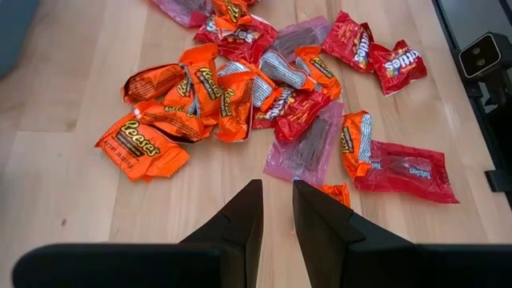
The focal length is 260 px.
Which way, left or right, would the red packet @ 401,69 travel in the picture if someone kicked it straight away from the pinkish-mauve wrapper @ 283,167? right
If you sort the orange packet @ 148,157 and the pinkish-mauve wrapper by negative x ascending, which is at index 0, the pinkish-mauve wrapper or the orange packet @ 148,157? the pinkish-mauve wrapper
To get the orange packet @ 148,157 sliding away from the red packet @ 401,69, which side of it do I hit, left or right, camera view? right
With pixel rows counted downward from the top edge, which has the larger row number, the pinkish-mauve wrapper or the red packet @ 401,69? the pinkish-mauve wrapper
